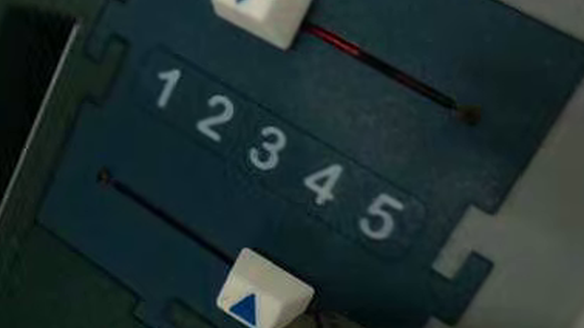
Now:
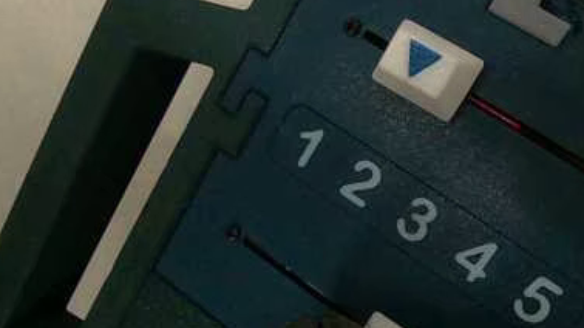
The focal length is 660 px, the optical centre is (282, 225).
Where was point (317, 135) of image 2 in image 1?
[173, 75]
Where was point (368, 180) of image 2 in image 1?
[222, 114]
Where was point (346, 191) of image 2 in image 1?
[203, 126]
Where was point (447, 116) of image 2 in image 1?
[284, 44]
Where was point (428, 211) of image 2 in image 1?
[277, 139]
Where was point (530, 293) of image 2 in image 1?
[374, 210]
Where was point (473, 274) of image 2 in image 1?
[321, 197]
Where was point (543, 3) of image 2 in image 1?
out of view
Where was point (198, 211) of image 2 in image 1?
[72, 158]
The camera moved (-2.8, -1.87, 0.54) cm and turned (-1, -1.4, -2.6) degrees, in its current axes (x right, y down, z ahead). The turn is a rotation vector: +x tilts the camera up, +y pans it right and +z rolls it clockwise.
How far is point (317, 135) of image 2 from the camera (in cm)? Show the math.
Same point in image 1: (173, 75)
Lens distortion: small
Without the rotation = (173, 75) rotated by (1, 1.4, 2.6) degrees = (196, 59)
Parallax in x = 196 - 317 = -121 px
Pixels from centre = 196 - 282 = -86 px
Depth = (focal length × move right - pixels from centre × move ahead) / parallax = (660 × (-2.8) - (-86) × 0.54) / (-121) = (-1848 - (-46.44)) / (-121) = -1801.56 / (-121) = 14.9 cm
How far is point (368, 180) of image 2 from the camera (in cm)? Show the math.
Same point in image 1: (222, 114)
Lens distortion: small
Without the rotation = (222, 114) rotated by (1, 1.4, 2.6) degrees = (243, 100)
Parallax in x = 243 - 368 = -125 px
Pixels from centre = 243 - 282 = -39 px
Depth = (focal length × move right - pixels from centre × move ahead) / parallax = (660 × (-2.8) - (-39) × 0.54) / (-125) = (-1848 - (-21.06)) / (-125) = -1826.94 / (-125) = 14.6 cm
